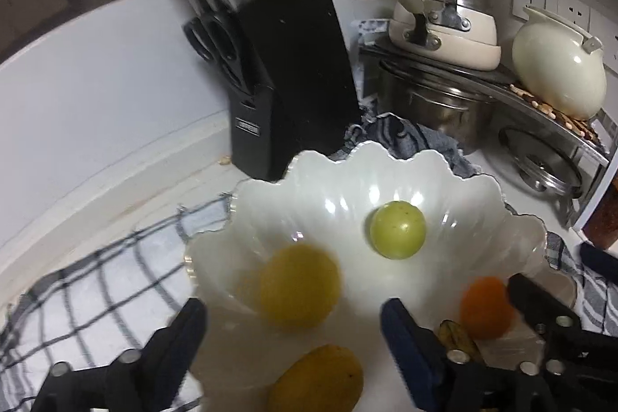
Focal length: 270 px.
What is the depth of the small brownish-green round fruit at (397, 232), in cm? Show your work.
Real size ~ 4.9 cm
Edges: (397, 200), (397, 259)
Size in the image = 259 - 200 = 59 px
Distance from the camera = focal length * real size / size in the image = 270 * 4.9 / 59 = 22.4 cm
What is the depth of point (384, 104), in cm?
37.1
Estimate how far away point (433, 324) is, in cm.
18.9
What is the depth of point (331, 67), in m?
0.254
